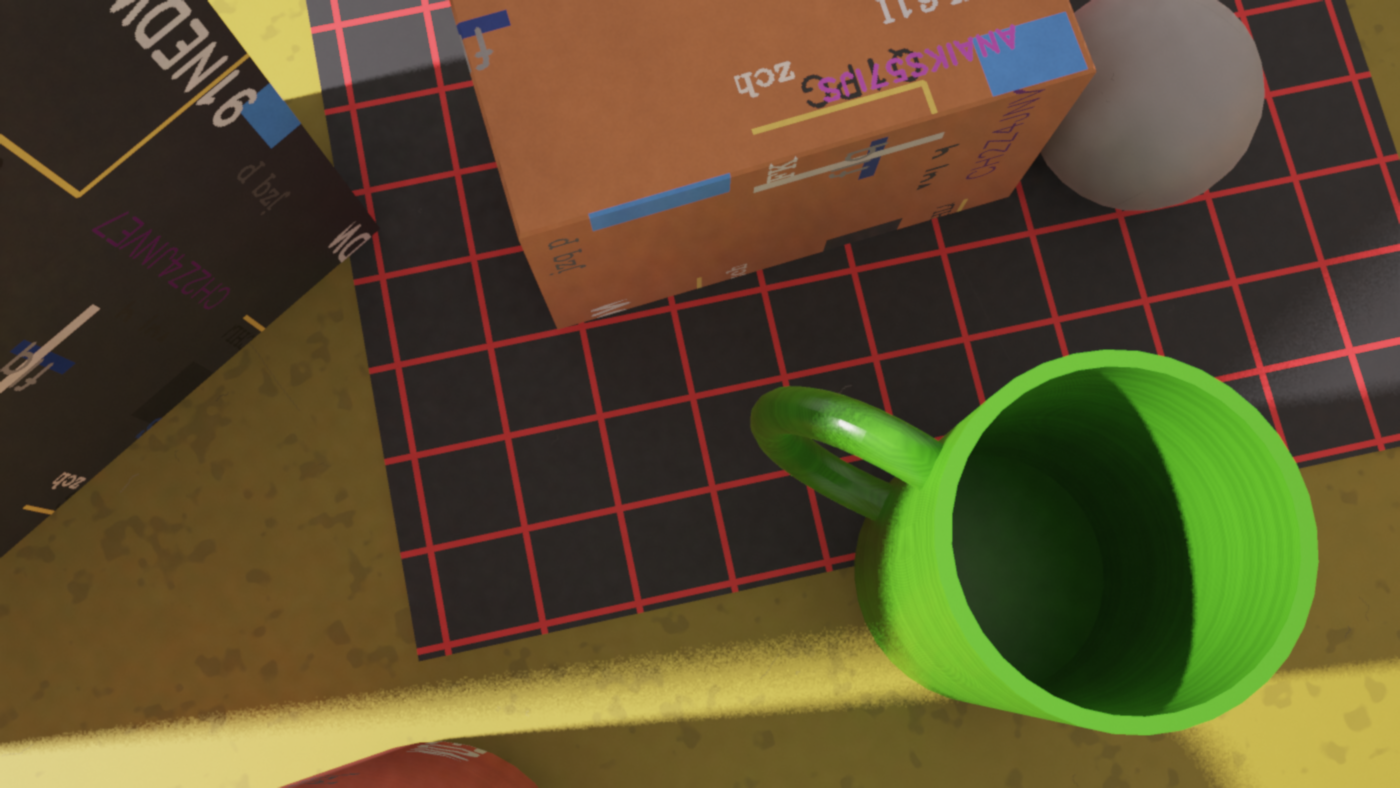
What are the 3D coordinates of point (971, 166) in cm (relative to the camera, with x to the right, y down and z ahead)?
(6.7, -5.6, 31.5)

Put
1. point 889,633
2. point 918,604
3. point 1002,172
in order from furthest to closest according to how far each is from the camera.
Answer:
point 1002,172
point 889,633
point 918,604

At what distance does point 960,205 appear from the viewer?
346mm

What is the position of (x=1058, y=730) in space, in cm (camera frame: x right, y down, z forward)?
(9.1, 8.6, 32.7)

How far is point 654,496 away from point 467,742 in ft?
0.257

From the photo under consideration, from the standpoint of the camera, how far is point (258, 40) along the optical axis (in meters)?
0.362

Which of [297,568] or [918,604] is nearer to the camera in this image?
[918,604]

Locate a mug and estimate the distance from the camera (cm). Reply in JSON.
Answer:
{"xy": [1072, 540], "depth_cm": 33.1}

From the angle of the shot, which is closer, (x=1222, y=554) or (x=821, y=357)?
(x=1222, y=554)

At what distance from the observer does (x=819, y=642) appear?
1.085 feet

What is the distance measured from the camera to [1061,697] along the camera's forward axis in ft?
0.922

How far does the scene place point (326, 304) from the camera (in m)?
0.347

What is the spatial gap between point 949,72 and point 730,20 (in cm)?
4.8

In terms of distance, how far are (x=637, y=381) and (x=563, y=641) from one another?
0.071 metres

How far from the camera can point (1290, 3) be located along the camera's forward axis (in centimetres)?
36.5

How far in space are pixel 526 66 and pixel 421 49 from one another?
0.100m

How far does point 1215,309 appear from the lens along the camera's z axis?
1.140 ft

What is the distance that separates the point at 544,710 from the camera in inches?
12.88
